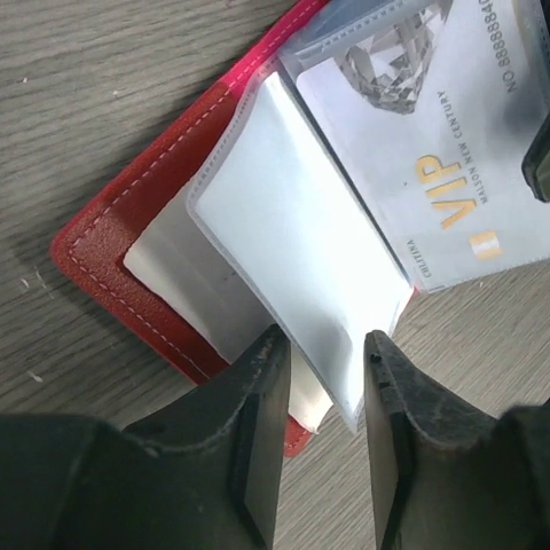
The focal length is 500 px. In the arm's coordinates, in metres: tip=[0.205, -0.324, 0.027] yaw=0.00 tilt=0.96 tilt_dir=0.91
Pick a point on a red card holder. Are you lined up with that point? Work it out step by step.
Red card holder: at (94, 240)
Spot straight below the gripper: (323, 337)
Offset right in the image ≈ -0.061 m
Offset up in the image ≈ 0.032 m
Image right, in the arm's axes = (cos(yaw), sin(yaw)) = (cos(0.00), sin(0.00)) = (1.000, 0.000)
Image up, in the arm's axes = (-sin(yaw), cos(yaw)) = (0.000, 1.000)
Move = offset right * image right + offset up * image up = -0.061 * (1.000, 0.000) + 0.032 * (0.000, 1.000) = (-0.061, 0.032) m
Target = tip + move = (0.205, -0.324) + (-0.061, 0.032) = (0.144, -0.292) m
Distance to move = sqrt((-0.061)^2 + 0.032^2) = 0.069 m
Lined up (within 0.02 m)? 0.069 >= 0.02, so no
